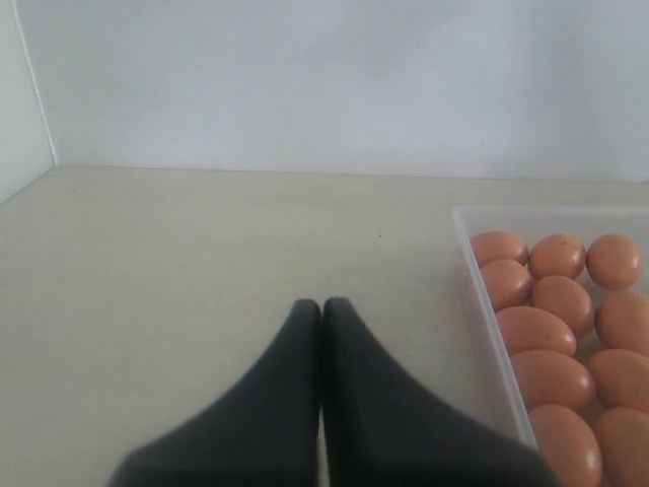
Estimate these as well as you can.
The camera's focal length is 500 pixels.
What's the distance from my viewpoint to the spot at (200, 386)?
14.2 in
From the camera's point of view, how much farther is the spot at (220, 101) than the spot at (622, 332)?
12.8 in
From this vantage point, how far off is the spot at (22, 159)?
26.3 in
